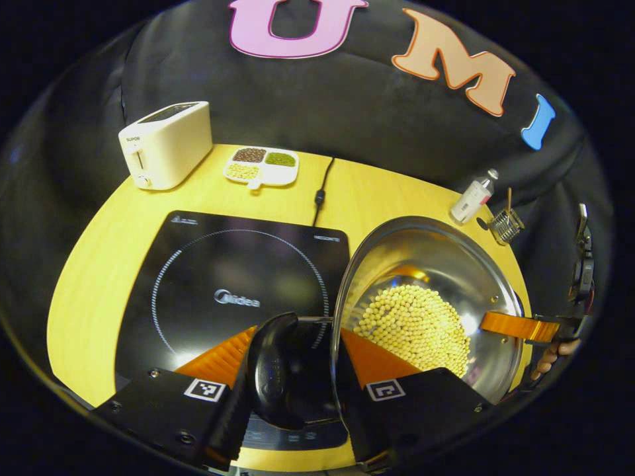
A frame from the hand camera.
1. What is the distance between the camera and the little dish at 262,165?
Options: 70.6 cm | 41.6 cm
41.6 cm
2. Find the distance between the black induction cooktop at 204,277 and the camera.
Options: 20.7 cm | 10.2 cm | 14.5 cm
20.7 cm
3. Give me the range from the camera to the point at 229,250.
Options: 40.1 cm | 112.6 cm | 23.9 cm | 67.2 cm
23.9 cm
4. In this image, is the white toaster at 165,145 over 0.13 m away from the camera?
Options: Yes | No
Yes
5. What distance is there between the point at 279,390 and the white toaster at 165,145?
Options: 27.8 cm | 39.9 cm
39.9 cm
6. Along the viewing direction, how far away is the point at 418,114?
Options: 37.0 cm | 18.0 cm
37.0 cm
